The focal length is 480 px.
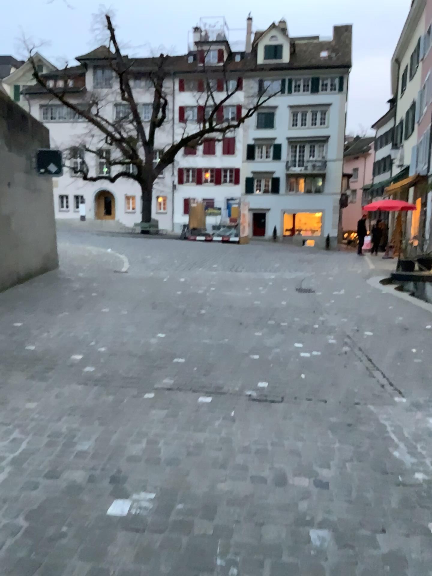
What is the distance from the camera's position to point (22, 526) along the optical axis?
6.57ft

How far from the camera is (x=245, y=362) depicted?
4.55 metres

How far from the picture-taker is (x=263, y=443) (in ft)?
9.43

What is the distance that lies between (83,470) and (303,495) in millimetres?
1114

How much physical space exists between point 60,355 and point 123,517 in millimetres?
2587

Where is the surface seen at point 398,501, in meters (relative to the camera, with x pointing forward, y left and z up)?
(2.35, -0.89, -1.07)

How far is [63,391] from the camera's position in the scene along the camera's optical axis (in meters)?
3.56

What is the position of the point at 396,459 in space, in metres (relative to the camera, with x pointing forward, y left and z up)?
(2.78, -1.05, -1.03)

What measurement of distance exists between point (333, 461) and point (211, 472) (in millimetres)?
715

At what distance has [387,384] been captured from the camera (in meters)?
4.10

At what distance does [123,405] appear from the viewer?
336 cm

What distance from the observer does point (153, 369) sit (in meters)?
4.22

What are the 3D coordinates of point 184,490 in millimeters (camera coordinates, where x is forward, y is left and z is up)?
(2324, 148, -1009)

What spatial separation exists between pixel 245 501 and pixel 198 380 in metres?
1.76

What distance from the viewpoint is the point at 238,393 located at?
3711 millimetres

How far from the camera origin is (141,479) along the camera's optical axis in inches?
94.6

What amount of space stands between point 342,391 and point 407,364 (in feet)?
3.86
